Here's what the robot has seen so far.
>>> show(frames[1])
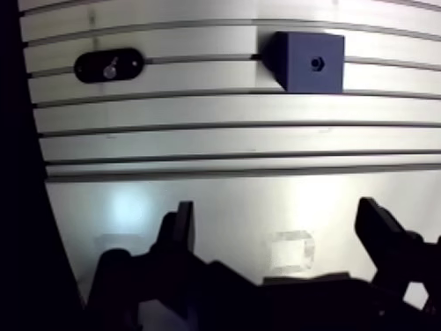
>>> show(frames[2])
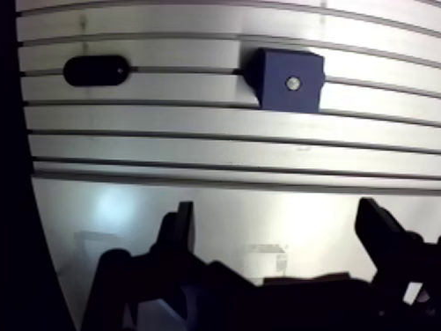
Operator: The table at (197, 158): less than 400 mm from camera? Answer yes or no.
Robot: No
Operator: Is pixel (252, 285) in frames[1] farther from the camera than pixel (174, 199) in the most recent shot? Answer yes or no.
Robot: No
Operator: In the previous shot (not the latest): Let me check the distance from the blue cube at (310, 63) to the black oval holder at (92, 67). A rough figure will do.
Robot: Around 295 mm
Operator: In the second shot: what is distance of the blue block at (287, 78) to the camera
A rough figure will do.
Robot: Around 401 mm
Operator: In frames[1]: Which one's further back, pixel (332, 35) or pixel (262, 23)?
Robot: Pixel (262, 23)
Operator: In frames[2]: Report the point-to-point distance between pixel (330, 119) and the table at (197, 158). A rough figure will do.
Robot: Around 214 mm
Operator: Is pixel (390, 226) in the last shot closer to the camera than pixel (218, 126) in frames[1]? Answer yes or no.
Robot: Yes
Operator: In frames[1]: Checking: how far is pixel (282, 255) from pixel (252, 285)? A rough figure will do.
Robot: Around 513 mm
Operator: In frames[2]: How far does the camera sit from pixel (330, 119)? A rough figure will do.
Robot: Around 492 mm
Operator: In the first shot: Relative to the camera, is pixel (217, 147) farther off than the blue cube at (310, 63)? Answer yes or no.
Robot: Yes
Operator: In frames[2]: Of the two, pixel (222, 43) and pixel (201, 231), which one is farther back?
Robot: Pixel (201, 231)
